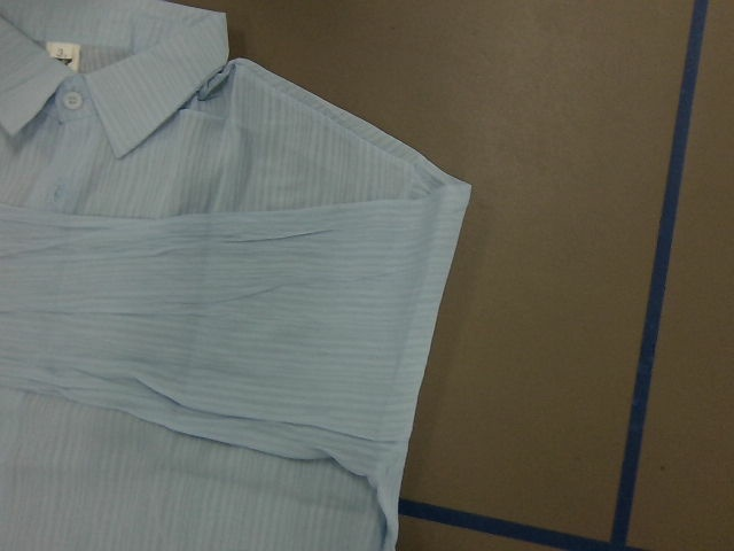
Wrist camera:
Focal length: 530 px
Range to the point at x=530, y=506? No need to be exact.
33 cm

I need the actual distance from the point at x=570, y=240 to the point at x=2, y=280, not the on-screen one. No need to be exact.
38 cm

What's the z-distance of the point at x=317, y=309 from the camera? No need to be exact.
35 cm

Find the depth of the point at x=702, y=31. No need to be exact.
38 cm

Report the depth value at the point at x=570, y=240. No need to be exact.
36 cm

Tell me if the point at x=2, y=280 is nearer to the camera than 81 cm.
yes

